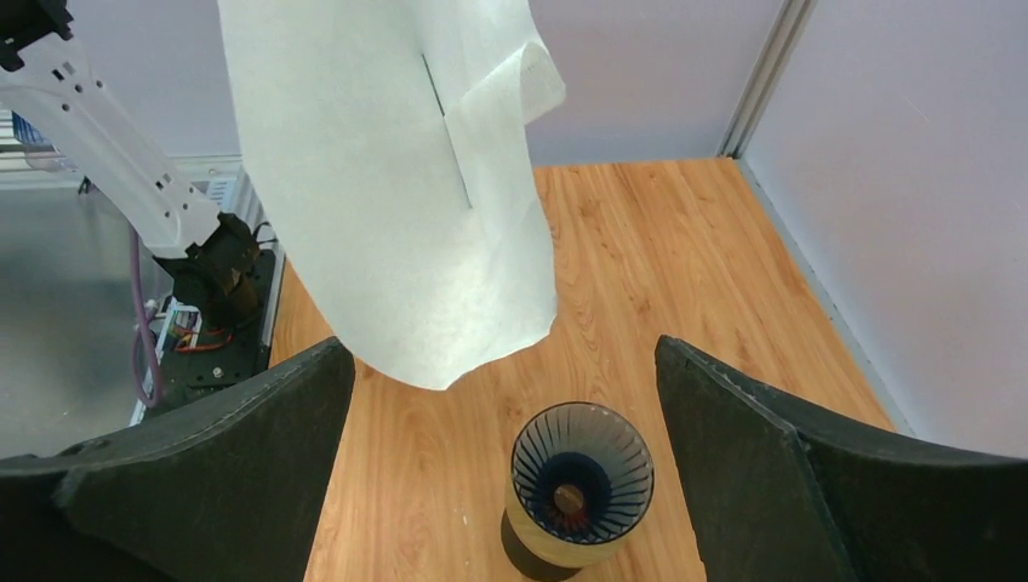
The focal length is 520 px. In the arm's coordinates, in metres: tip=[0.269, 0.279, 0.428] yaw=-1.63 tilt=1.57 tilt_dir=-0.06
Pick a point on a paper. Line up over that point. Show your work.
Paper: at (394, 184)
Where the gripper would land: (488, 350)
Error right in the picture ≈ -0.025 m
Error up in the picture ≈ 0.014 m
Picture right, in the arm's axes = (cos(yaw), sin(yaw)) = (cos(-1.63), sin(-1.63)) = (-0.059, -0.998)
Picture up, in the arm's axes = (-sin(yaw), cos(yaw)) = (0.998, -0.059)
Move = error right × picture right + error up × picture up = -0.025 × (-0.059, -0.998) + 0.014 × (0.998, -0.059) = (0.015, 0.024) m
Target = tip + move = (0.269, 0.279) + (0.015, 0.024) = (0.284, 0.303) m
Length of the move = √(0.015² + 0.024²) = 0.028 m
Lined up before moving (within 0.02 m)? 0.028 ≥ 0.02, so no
